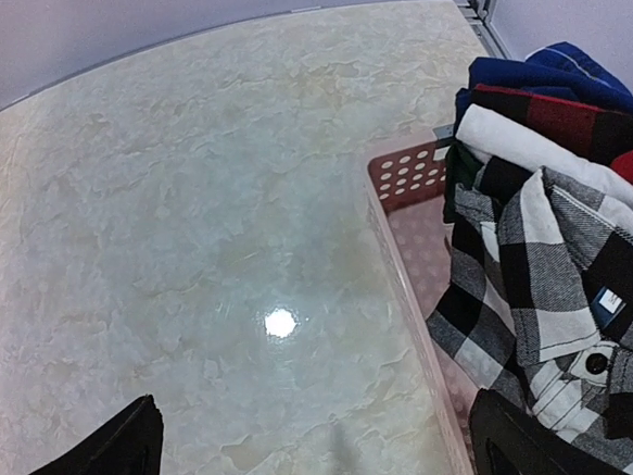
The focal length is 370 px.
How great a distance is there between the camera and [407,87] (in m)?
0.379

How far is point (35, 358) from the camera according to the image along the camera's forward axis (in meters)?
0.308

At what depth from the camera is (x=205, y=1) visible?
16.63 inches

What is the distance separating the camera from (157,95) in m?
0.414

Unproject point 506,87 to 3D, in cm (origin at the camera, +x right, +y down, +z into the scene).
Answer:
(12.5, -9.7, 20.7)

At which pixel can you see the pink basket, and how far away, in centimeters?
(403, 172), 28.3 centimeters

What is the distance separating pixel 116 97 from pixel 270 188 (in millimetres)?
275

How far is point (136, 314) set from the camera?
12.47 inches

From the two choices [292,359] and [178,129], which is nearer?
[292,359]

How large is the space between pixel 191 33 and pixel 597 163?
52.4 centimetres

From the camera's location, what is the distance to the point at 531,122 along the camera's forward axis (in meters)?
0.180

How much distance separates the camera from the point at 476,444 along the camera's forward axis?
0.089 metres

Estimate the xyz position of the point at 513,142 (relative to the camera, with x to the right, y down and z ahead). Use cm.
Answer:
(11.0, -5.2, 18.3)

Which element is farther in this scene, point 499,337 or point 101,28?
point 101,28

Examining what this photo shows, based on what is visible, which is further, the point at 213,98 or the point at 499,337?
the point at 213,98

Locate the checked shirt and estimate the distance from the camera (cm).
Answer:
[539, 297], 17.0 cm

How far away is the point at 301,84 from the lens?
39.4cm

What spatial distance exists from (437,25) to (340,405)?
1.498ft

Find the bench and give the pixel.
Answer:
[180,242]

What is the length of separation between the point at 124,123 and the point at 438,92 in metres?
0.375
